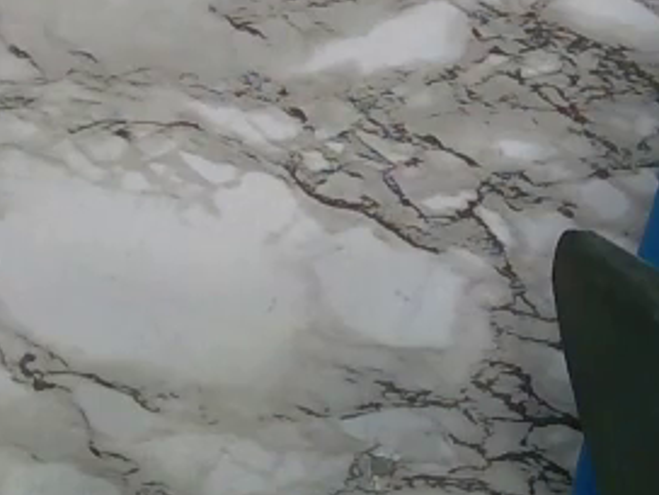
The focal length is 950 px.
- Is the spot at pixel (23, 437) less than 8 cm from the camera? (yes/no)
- No.
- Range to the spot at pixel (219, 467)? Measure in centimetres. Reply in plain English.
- From the lens, the spot at pixel (219, 467) is about 18.8 cm away.
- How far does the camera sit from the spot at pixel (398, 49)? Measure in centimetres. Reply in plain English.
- The z-distance from the camera to the spot at pixel (398, 49) is 22.6 cm.
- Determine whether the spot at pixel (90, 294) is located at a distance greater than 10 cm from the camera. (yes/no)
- Yes.
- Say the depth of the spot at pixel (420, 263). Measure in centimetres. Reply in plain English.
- The camera sees the spot at pixel (420, 263) at a depth of 20.4 cm.
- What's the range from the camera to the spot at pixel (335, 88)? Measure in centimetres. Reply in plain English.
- The distance between the lens and the spot at pixel (335, 88) is 22.1 cm.
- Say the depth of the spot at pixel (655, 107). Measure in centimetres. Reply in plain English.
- The estimated depth of the spot at pixel (655, 107) from the camera is 21.9 cm.
